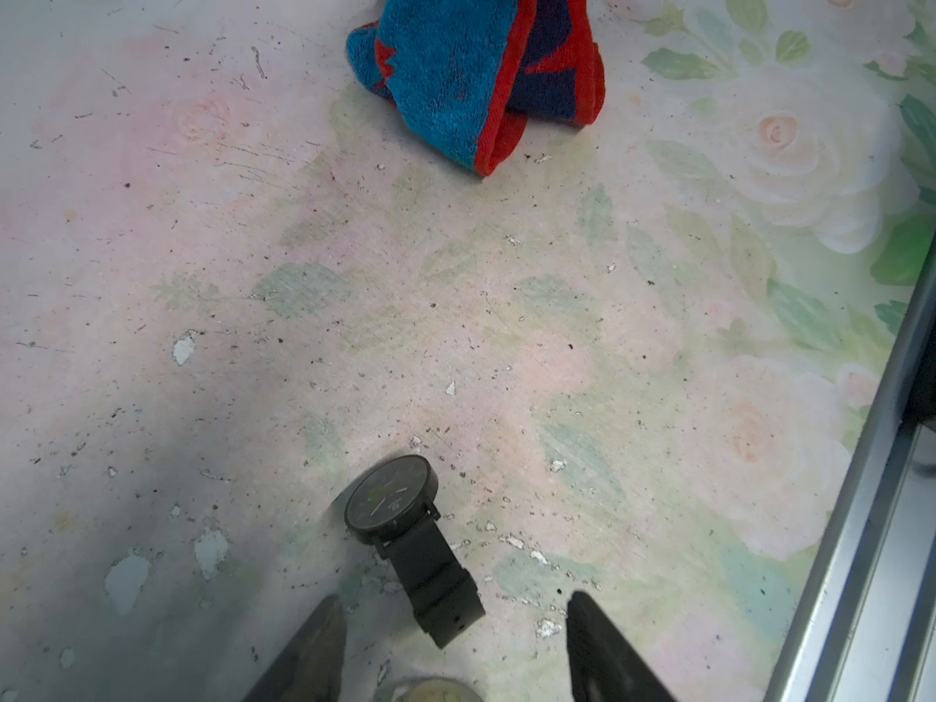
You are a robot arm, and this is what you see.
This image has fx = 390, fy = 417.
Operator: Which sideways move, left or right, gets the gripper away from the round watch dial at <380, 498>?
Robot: right
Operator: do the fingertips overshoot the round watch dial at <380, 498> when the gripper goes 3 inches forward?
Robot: Yes.
